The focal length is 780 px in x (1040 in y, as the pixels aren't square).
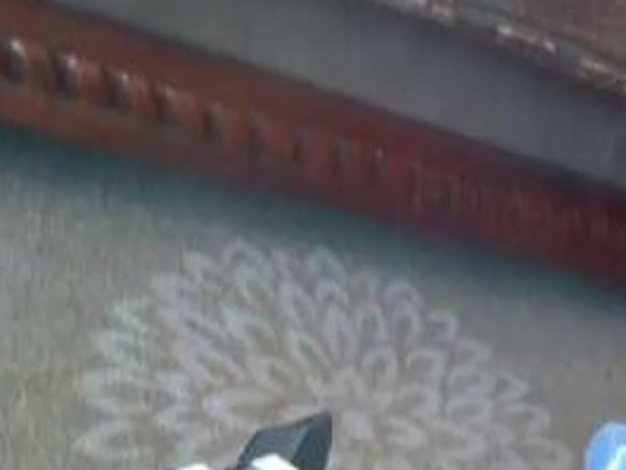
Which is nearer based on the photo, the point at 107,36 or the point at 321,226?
the point at 107,36

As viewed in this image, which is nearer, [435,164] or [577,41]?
[577,41]

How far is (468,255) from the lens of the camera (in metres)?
0.976

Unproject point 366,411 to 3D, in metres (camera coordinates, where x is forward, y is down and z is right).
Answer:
(0.708, 0.118, 0.051)

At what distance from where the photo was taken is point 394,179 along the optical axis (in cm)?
77.4

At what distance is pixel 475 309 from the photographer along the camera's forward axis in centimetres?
89.1

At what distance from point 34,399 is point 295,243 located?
323 mm

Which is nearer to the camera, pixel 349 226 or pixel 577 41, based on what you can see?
pixel 577 41

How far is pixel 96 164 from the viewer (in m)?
0.860

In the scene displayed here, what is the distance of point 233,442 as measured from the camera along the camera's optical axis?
641 millimetres

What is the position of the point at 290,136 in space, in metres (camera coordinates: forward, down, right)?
(0.742, -0.070, -0.018)

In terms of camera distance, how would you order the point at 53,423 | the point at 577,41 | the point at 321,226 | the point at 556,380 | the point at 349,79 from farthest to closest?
the point at 321,226, the point at 556,380, the point at 349,79, the point at 577,41, the point at 53,423

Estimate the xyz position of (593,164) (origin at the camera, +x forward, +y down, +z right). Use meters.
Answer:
(0.816, -0.058, 0.311)

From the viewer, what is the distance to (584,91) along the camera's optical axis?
0.774m

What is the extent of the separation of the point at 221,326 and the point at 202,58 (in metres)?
0.181

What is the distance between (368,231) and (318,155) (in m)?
0.202

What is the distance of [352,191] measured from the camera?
0.773 meters

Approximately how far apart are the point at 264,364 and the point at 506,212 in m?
0.281

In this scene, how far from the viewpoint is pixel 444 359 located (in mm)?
806

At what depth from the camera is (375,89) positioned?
753 mm

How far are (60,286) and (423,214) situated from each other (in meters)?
0.335

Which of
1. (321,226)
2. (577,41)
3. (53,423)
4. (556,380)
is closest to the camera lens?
(53,423)

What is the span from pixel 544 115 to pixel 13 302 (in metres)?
0.504
